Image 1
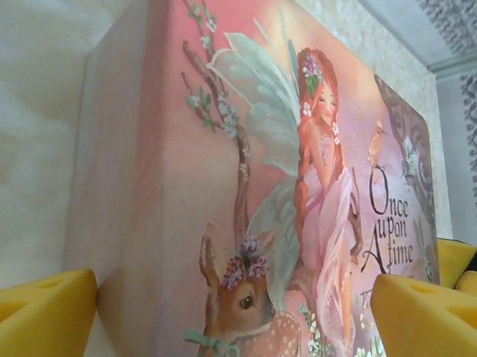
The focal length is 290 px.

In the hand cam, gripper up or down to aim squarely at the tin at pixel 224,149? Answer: Up.
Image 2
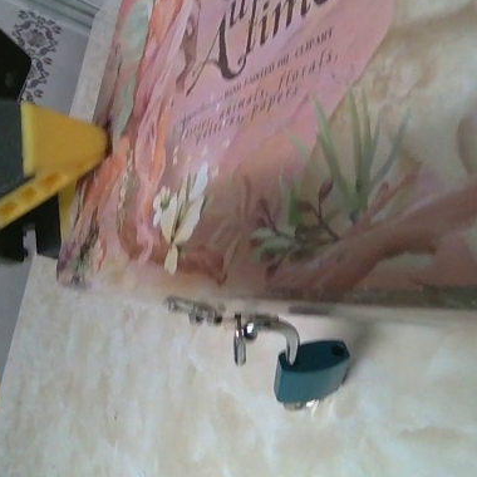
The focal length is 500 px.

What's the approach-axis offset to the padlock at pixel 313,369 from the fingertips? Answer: About 5.1 cm.
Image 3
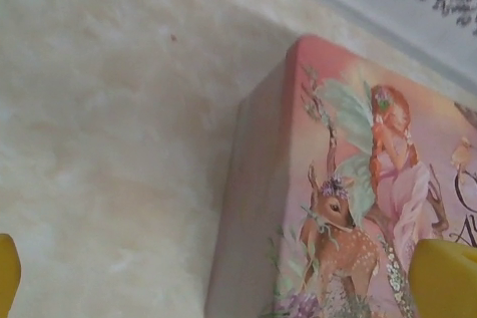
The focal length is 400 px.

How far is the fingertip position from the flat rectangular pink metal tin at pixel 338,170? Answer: About 13.6 cm.
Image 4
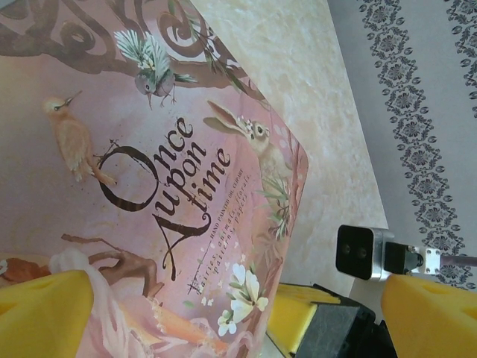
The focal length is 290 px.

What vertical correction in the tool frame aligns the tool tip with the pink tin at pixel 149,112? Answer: Up 4.1 cm.
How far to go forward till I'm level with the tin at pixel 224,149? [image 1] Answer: About 1.0 cm.
